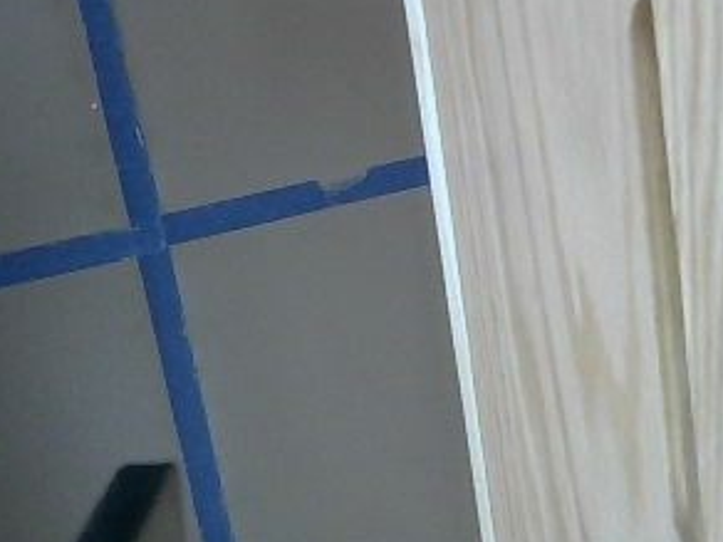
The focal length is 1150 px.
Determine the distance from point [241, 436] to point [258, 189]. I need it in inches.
Approx. 3 inches.
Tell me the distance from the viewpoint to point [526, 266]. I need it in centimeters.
Approx. 31 centimeters.
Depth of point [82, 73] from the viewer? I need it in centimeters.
Approx. 33 centimeters.
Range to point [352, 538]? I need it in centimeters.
Approx. 38 centimeters.
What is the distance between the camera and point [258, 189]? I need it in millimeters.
Approx. 351 millimeters.
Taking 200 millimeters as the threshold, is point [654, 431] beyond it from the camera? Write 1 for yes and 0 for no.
1
